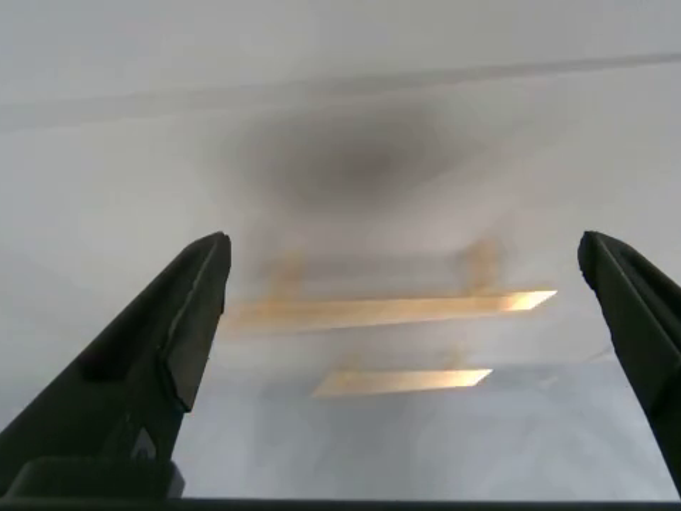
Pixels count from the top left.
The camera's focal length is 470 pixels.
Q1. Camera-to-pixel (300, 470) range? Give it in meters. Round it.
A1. 0.63 m

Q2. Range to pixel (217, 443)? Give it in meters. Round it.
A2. 0.68 m

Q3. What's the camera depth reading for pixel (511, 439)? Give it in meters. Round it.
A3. 0.58 m

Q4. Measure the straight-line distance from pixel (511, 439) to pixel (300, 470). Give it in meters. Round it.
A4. 0.28 m

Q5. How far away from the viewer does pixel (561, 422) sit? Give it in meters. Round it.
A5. 0.57 m

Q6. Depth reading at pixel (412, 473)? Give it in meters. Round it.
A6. 0.59 m

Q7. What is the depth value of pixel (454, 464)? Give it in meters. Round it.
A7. 0.58 m

